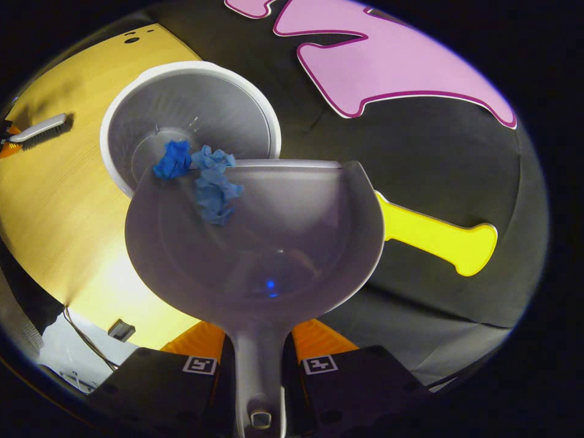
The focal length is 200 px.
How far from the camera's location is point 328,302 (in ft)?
0.409

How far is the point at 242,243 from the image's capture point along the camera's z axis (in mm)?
175

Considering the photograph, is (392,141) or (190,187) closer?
(190,187)

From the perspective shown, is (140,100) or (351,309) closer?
(140,100)

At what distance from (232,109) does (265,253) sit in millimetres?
263

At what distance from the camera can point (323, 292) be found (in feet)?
0.471

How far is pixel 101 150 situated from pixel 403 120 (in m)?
0.375

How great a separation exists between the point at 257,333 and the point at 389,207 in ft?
1.104

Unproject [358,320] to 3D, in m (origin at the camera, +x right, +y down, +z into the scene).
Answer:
(0.281, 0.443, 0.641)

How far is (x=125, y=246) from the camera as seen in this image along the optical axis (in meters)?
0.315

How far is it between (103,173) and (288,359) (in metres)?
0.489

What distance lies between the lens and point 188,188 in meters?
0.172

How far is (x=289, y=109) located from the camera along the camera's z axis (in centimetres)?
33.4

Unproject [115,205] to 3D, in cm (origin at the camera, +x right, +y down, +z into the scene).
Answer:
(-38.1, -3.7, 29.5)

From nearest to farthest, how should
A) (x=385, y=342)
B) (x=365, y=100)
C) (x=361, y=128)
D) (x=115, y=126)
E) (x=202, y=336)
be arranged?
(x=202, y=336) → (x=115, y=126) → (x=365, y=100) → (x=361, y=128) → (x=385, y=342)

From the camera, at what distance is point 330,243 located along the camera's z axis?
0.181 meters

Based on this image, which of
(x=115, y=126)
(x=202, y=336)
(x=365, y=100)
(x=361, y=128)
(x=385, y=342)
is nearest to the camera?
(x=202, y=336)

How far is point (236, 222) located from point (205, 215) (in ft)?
0.104

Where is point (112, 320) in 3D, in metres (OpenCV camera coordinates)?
(-0.450, 0.309, 0.271)

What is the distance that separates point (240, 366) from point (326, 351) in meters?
0.045

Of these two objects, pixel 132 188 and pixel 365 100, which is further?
pixel 365 100

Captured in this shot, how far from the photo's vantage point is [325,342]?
8.6cm

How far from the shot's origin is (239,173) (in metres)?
0.179
